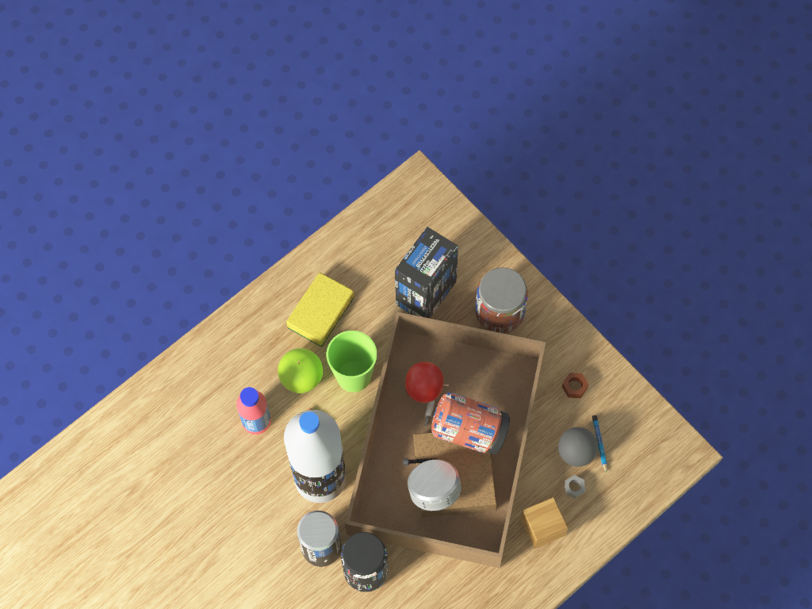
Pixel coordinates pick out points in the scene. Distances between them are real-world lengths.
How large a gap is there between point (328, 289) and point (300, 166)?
1009mm

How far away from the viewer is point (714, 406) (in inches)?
142.12

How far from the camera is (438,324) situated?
2808 millimetres

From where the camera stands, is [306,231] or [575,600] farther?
[306,231]

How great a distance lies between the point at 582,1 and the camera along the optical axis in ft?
13.120

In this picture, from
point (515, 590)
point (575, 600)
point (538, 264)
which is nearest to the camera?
point (515, 590)

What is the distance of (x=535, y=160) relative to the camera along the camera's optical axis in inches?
151.11

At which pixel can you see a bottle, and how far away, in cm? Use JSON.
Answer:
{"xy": [253, 411], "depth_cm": 271.3}

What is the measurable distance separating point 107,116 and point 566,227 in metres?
1.115

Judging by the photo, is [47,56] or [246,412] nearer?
[246,412]

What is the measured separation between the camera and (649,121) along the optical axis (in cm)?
387.4

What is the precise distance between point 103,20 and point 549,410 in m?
1.756

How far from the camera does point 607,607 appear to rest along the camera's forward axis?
11.306ft

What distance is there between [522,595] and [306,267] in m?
0.693

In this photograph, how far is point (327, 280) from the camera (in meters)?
2.884

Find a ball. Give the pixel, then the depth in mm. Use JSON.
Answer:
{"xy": [578, 446], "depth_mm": 2730}

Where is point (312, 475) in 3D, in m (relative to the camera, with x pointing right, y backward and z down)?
(-0.148, -2.610, 0.271)

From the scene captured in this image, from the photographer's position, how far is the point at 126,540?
2.743 m

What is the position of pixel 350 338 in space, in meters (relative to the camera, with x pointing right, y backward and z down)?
(-0.093, -2.779, 0.057)
